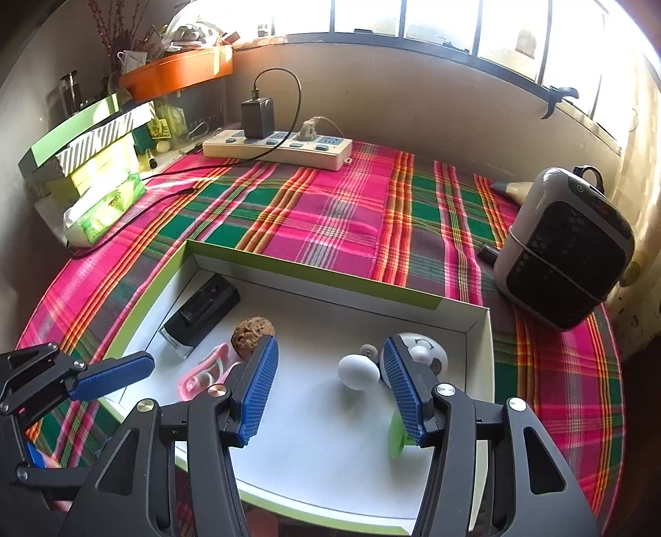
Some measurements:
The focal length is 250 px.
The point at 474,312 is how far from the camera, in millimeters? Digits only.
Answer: 156
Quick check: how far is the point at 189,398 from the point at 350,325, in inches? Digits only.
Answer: 4.8
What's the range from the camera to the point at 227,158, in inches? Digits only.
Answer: 14.4
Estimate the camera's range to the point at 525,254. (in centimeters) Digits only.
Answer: 15.9
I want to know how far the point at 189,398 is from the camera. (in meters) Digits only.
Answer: 0.125
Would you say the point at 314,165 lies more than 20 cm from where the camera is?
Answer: Yes
